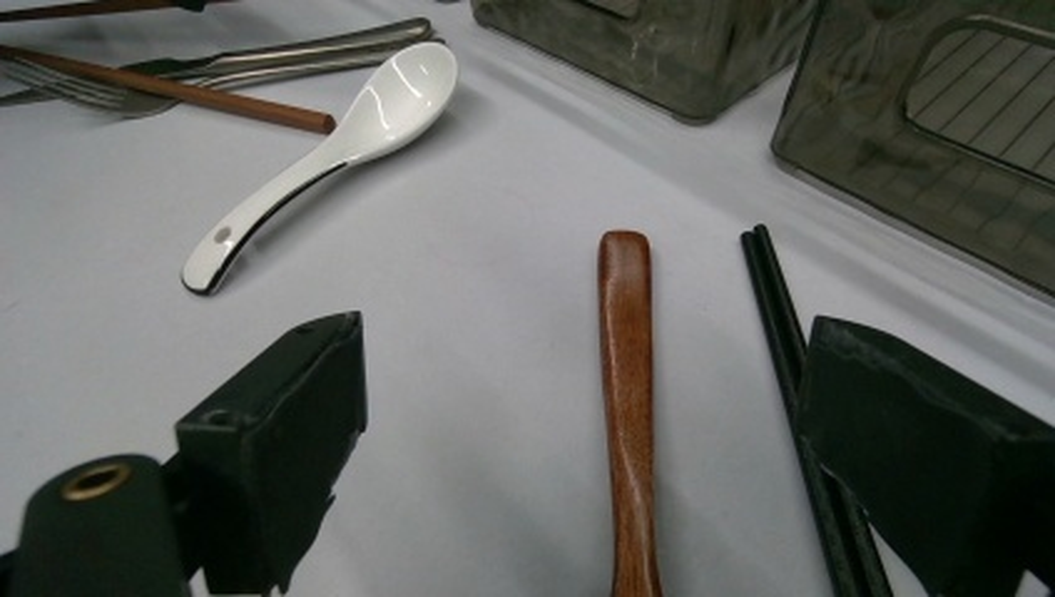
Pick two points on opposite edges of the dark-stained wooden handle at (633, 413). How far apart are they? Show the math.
Physical span ≈ 1.2 cm
Edge pixels: (604, 415), (654, 413)
Apparent span = √((654 - 604)² + (415 - 413)²) = 50 px
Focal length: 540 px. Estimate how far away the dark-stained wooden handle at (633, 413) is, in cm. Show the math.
Distance from the camera = focal length · physical span / apparent span = 540 · 1.2 / 50 = 13.0 cm
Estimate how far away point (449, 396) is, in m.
0.147
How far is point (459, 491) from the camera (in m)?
0.130
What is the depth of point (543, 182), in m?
0.198
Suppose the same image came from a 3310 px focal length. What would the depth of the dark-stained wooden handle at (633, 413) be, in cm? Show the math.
Distance from the camera = focal length · physical span / apparent span = 3310 · 1.2 / 50 = 79.4 cm
